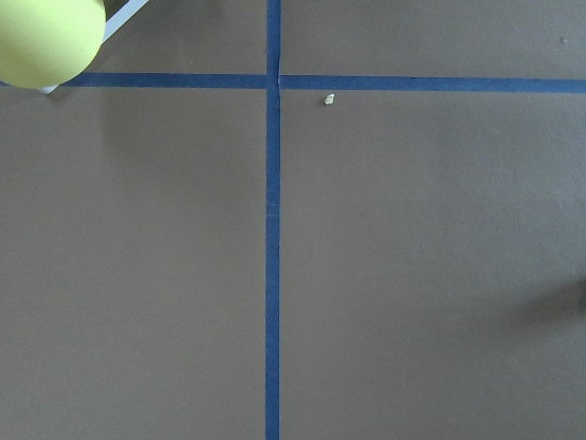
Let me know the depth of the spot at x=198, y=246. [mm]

About 341 millimetres

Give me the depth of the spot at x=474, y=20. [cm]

About 35.0 centimetres

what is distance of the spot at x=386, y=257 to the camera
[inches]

About 13.6 inches

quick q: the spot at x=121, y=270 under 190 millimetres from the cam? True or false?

False

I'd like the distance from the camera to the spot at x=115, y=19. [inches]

About 13.0 inches

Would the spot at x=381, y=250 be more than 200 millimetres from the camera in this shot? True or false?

True

